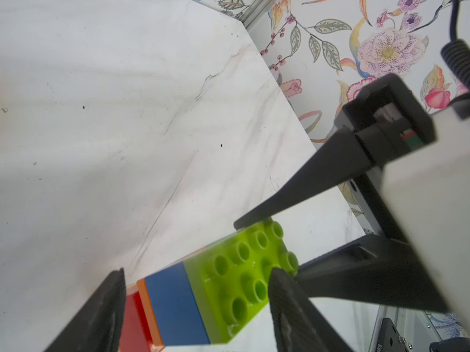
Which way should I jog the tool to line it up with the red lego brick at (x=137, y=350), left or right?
To center on the red lego brick at (x=137, y=350), the arm must translate left.
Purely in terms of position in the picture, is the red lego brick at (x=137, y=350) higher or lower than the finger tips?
In the picture, the red lego brick at (x=137, y=350) appears lower than the finger tips.
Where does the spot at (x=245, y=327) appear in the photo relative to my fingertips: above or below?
In the photo, the spot at (x=245, y=327) is below the fingertips.
